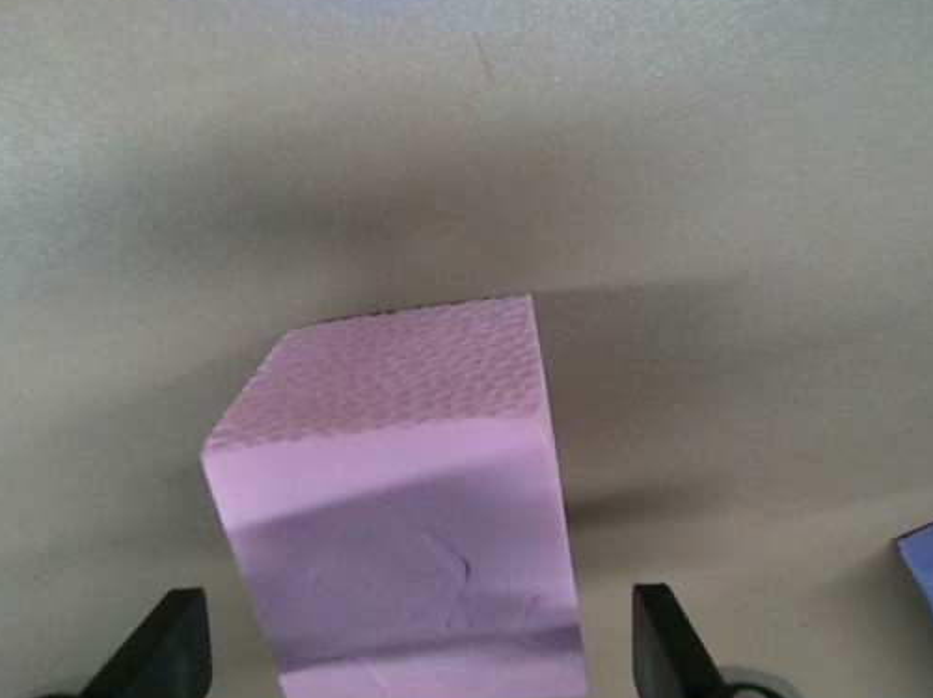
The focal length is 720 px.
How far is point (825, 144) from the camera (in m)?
0.15
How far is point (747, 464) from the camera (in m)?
0.18
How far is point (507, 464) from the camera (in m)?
0.11
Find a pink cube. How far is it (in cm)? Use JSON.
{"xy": [401, 516], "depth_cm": 11.8}
